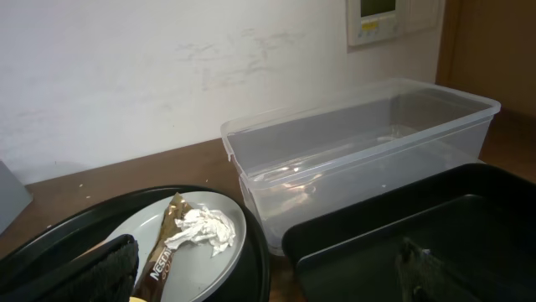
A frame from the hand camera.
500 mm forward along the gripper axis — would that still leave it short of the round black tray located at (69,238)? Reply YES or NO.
NO
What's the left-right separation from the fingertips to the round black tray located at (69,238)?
My estimate is 11 in left.
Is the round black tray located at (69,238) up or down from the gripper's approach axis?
Shift down.
